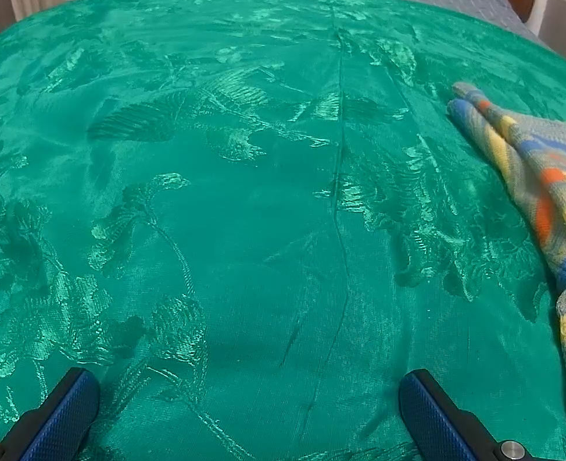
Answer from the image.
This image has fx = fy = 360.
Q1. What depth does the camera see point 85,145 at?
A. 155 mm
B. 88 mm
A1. A. 155 mm

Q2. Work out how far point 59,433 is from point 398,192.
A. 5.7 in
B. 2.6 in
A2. A. 5.7 in

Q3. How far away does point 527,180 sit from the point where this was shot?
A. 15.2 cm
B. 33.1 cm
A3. A. 15.2 cm

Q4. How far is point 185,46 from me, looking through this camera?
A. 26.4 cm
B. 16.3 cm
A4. A. 26.4 cm

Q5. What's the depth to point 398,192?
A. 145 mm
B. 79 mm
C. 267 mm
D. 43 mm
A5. A. 145 mm

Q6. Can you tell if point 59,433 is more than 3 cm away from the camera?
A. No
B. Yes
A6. B. Yes

